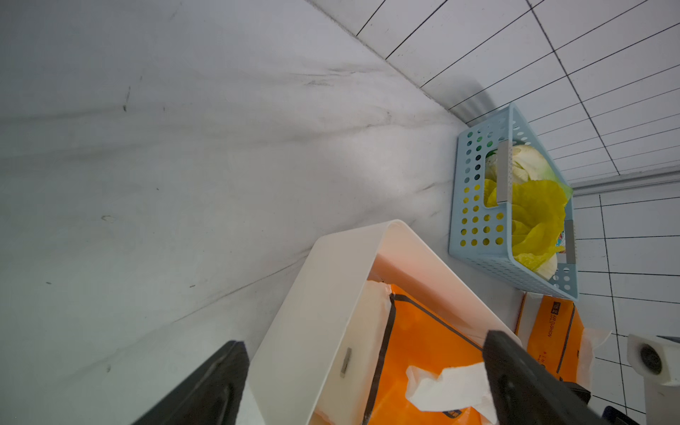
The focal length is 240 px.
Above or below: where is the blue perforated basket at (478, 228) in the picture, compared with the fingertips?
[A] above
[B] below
A
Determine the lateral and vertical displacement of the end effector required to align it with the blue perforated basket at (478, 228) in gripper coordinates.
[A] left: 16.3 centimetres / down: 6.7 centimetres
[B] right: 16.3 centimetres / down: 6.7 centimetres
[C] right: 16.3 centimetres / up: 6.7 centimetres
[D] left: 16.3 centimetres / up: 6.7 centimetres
B
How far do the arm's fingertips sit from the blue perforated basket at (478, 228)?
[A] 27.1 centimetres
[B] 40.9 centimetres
A
